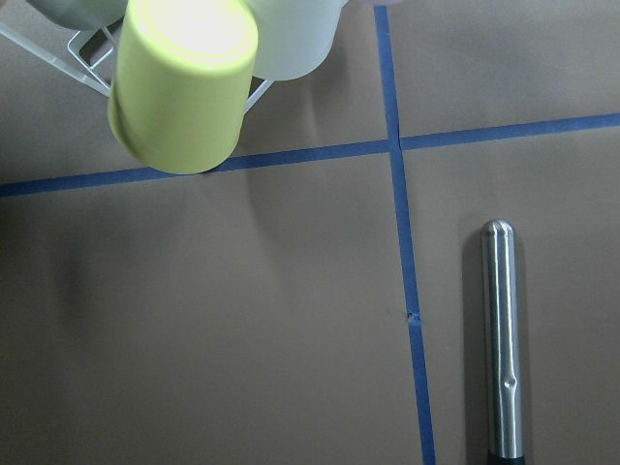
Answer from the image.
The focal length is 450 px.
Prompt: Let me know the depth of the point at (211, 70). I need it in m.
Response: 0.193 meters or so.

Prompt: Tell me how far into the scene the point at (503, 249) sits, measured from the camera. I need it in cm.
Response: Estimated at 32.7 centimeters.

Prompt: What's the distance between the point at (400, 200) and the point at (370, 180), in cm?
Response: 2.7 centimeters or so.

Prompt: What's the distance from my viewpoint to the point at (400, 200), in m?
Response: Looks like 0.346 meters.

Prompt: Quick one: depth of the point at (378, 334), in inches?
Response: Roughly 13.7 inches from the viewpoint.

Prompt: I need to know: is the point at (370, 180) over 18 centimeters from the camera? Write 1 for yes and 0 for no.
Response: 1

